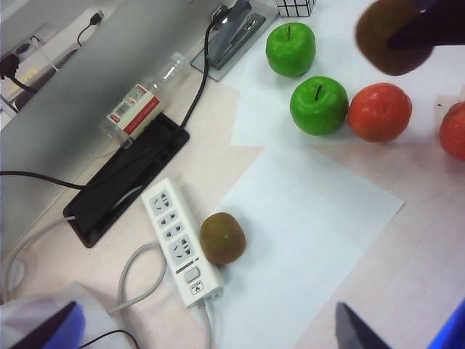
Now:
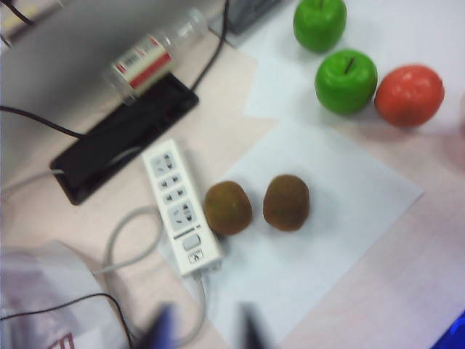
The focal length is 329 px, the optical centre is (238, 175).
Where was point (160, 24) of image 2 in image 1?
[147, 69]
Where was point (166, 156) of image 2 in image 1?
[163, 195]
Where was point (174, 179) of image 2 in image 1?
[172, 216]
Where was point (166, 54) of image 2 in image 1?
[154, 99]
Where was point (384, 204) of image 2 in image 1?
[368, 218]
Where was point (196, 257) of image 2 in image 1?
[197, 289]
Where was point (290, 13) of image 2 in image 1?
[264, 43]
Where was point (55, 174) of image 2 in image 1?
[68, 221]
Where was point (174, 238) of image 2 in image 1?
[176, 273]
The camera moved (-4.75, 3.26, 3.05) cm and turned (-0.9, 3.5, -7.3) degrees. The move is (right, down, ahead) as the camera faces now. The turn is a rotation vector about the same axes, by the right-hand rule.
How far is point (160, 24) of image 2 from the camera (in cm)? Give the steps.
In image 1: (147, 69)
Lens distortion: small
With the camera's turn undone = (147, 69) rotated by (0.9, -3.5, 7.3) degrees = (139, 49)
Disparity in y = 49 - 24 = 25 px
Pixels from centre = 49 - 175 = -126 px
Depth = (focal length × move down - pixels from centre × move ahead) / disparity = (329 × 3.26 - (-126) × 3.05) / 25 = (1072.54 - (-384.3)) / 25 = 1456.84 / 25 = 58.3 cm
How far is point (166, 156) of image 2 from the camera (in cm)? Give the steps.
In image 1: (163, 195)
Lens distortion: small
With the camera's turn undone = (163, 195) rotated by (0.9, -3.5, 7.3) degrees = (140, 179)
Disparity in x = 140 - 166 = -26 px
Pixels from centre = 140 - 238 = -98 px
Depth = (focal length × move right - pixels from centre × move ahead) / disparity = (329 × (-4.75) - (-98) × 3.05) / (-26) = (-1562.75 - (-298.9)) / (-26) = -1263.85 / (-26) = 48.6 cm
